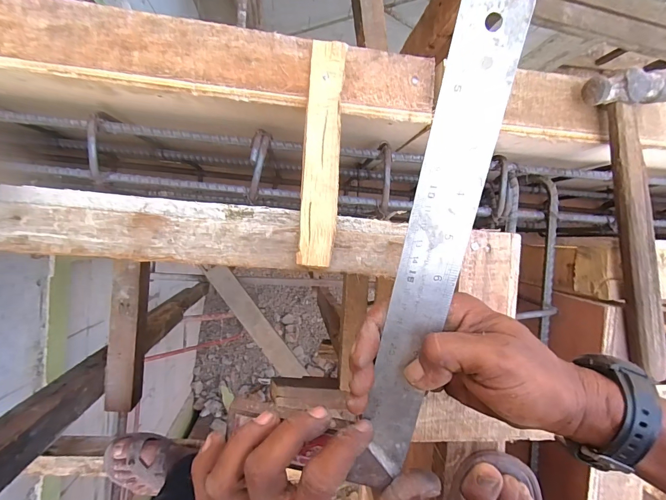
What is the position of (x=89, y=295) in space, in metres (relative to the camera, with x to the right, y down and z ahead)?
(-0.932, 0.176, 1.332)

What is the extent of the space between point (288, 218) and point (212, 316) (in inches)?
90.06

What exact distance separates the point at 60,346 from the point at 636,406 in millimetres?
1331

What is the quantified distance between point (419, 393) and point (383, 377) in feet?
0.088

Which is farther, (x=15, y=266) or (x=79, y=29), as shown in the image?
(x=15, y=266)

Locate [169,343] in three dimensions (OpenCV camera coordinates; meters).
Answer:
(-1.074, 0.614, 2.296)

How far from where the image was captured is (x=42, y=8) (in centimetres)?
29.6

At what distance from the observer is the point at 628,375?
0.201 m

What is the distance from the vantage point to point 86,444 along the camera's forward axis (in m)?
0.653

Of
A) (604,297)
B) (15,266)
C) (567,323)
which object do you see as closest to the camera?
(604,297)

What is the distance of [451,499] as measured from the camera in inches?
14.16

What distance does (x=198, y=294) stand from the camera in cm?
146.6

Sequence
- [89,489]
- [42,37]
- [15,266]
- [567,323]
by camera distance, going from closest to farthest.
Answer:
[42,37] → [567,323] → [15,266] → [89,489]

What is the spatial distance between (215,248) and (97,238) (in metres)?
0.102

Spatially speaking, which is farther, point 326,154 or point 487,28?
point 326,154

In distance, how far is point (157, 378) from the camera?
83.02 inches

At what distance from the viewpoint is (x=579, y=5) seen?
1717 mm

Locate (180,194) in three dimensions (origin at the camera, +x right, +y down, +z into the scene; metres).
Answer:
(-0.220, -0.080, 0.502)

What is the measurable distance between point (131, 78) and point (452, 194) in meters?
0.296

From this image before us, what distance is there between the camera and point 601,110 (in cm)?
36.5

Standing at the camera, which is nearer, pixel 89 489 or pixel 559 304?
pixel 559 304

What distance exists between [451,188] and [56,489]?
1.492 meters

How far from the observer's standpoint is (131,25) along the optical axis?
30.6cm
